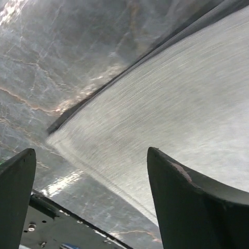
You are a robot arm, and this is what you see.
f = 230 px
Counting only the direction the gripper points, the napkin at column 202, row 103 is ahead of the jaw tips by 6.3 cm.
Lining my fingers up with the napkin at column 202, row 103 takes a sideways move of 10.2 cm to the right.
